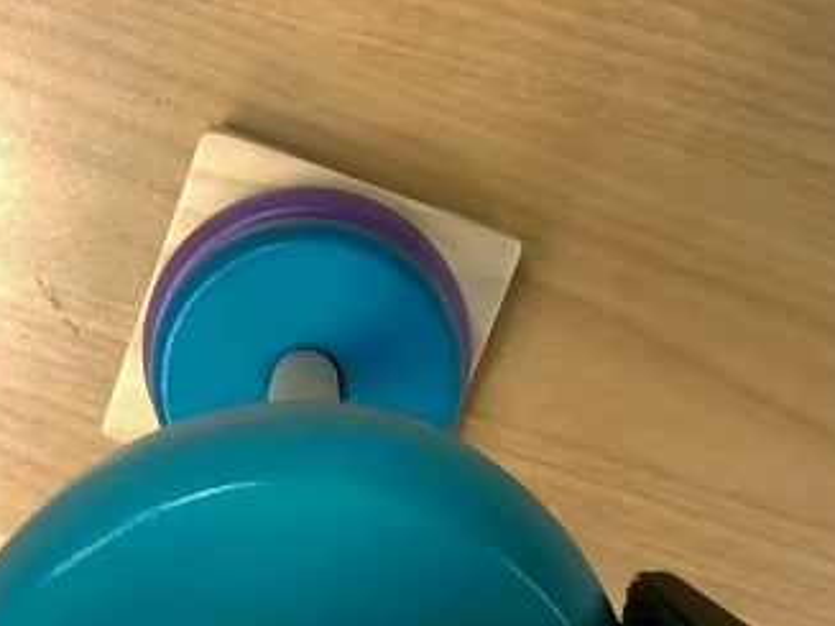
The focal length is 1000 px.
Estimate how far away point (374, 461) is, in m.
0.079
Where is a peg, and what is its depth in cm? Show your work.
Location: (302, 379)
Edges: (271, 375), (338, 375)
Span in the image = 338 - 271 = 67 px
Real span ≈ 1.3 cm
Depth = focal length * real span / span in the image = 1000 * 1.3 / 67 = 19.4 cm
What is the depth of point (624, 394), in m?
0.270
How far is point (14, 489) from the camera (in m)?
0.279
